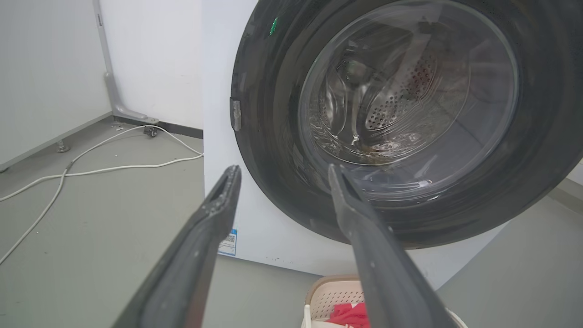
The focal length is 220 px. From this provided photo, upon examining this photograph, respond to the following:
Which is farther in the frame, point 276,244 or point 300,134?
point 276,244

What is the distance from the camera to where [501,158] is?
32.4 cm

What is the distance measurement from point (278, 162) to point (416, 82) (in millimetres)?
259

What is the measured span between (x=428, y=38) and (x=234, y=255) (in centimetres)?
61.4

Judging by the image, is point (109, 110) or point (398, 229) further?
point (109, 110)

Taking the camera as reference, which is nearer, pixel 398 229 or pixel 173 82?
pixel 398 229

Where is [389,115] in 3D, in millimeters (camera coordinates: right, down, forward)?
(176, -75, 394)

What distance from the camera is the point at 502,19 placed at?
0.788 ft

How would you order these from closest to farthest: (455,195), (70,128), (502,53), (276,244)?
(502,53) < (455,195) < (276,244) < (70,128)

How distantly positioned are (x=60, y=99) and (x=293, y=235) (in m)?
0.952

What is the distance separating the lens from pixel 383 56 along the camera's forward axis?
0.337 m

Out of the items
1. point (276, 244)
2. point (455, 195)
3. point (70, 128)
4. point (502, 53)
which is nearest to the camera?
point (502, 53)

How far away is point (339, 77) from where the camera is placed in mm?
363

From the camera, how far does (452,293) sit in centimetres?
61.7

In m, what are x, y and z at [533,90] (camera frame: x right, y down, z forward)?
(0.312, -0.086, 0.271)

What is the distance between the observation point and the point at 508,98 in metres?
0.293

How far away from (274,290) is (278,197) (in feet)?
1.017

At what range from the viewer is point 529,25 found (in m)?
0.234

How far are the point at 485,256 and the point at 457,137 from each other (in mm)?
659

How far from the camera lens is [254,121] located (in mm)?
342

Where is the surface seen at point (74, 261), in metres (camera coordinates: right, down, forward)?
(-0.546, 0.266, 0.543)

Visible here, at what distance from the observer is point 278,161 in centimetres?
37.9

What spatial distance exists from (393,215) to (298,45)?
1.064 feet
